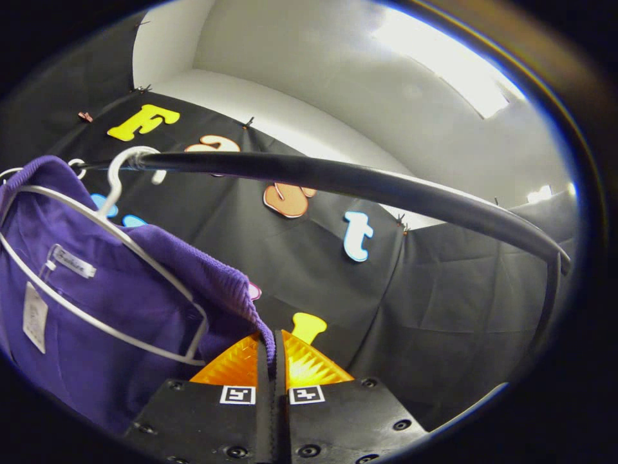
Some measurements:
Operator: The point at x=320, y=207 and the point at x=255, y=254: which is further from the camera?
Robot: the point at x=320, y=207
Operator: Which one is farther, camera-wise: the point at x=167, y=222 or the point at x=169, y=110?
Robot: the point at x=169, y=110
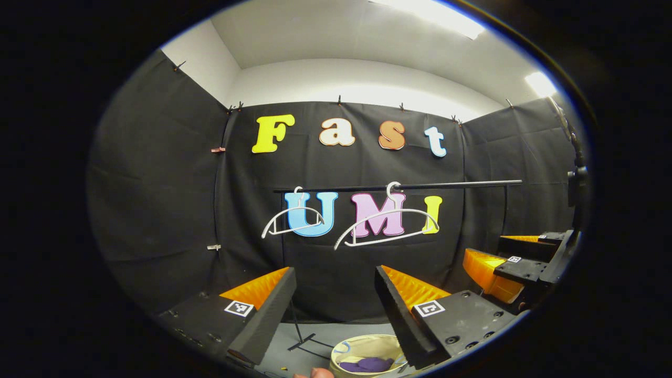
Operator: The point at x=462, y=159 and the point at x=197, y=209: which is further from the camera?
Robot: the point at x=462, y=159
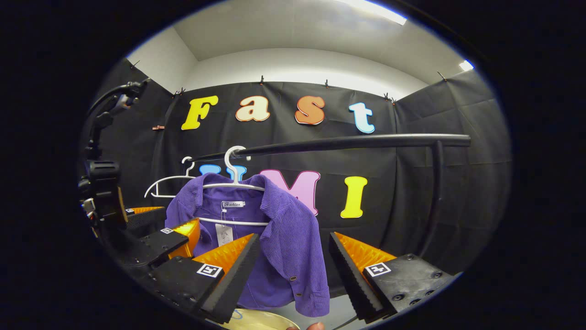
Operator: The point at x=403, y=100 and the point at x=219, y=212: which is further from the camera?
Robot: the point at x=403, y=100
